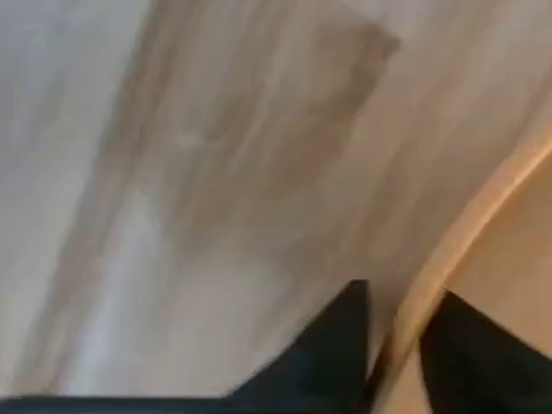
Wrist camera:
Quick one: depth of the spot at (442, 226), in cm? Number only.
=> 11.7
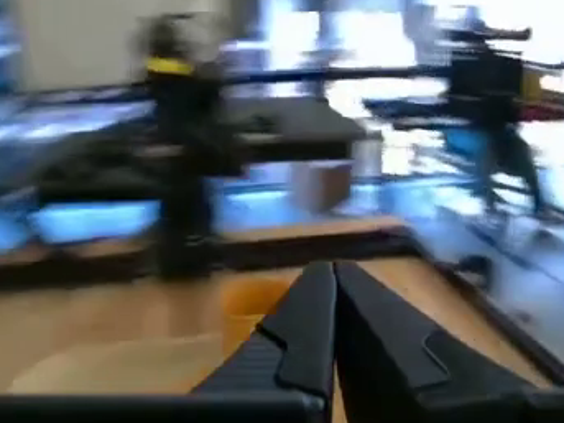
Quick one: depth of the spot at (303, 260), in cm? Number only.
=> 84.4
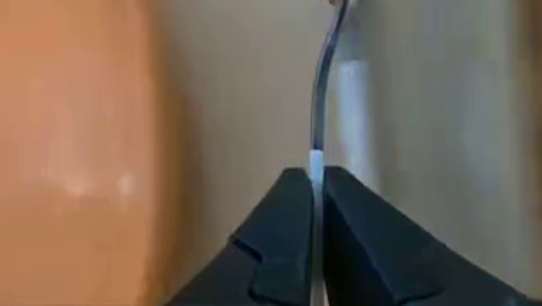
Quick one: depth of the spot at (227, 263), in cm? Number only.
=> 6.9
